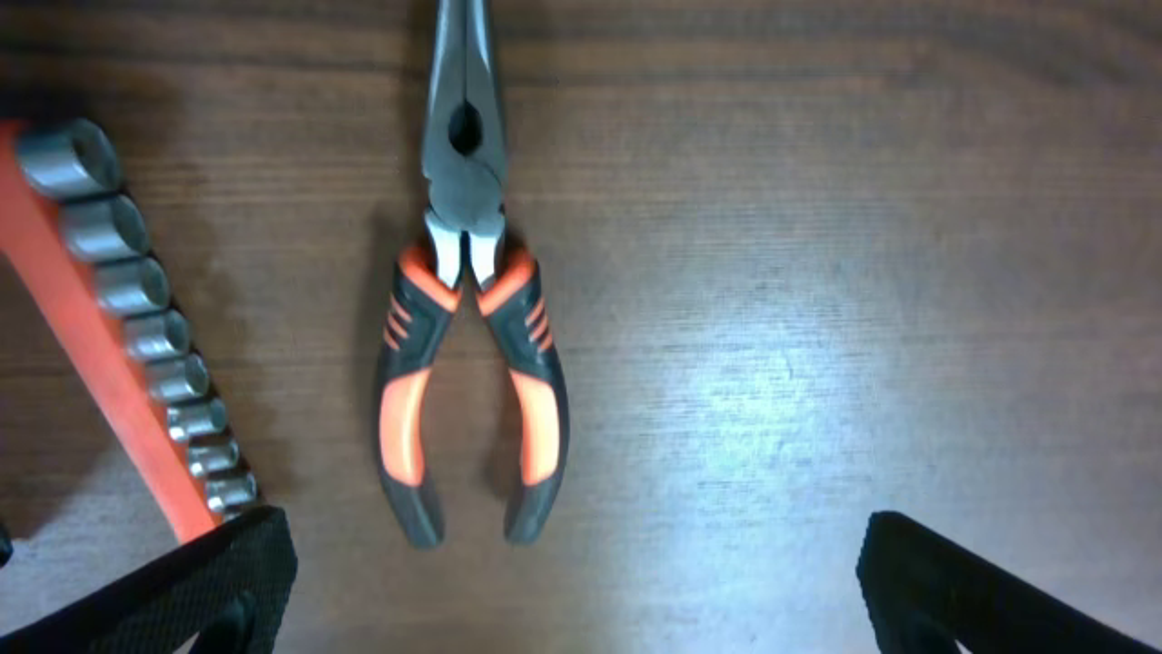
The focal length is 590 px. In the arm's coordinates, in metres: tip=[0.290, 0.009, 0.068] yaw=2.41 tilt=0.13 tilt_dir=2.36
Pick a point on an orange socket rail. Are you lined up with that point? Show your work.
Orange socket rail: pixel (59, 278)
Where the gripper would land: (545, 359)
Error right in the image ≈ -0.108 m
Error up in the image ≈ 0.026 m
Image right, in the arm's axes = (cos(yaw), sin(yaw)) = (cos(2.41), sin(2.41)) = (-0.744, 0.668)
Image up, in the arm's axes = (-sin(yaw), cos(yaw)) = (-0.668, -0.744)
Move = error right × image right + error up × image up = -0.108 × (-0.744, 0.668) + 0.026 × (-0.668, -0.744) = (0.063, -0.091) m
Target = tip + move = (0.290, 0.009) + (0.063, -0.091) = (0.353, -0.082) m
Length of the move = √(0.063² + (-0.091)²) = 0.111 m
Lined up (within 0.02 m)? 0.111 ≥ 0.02, so no
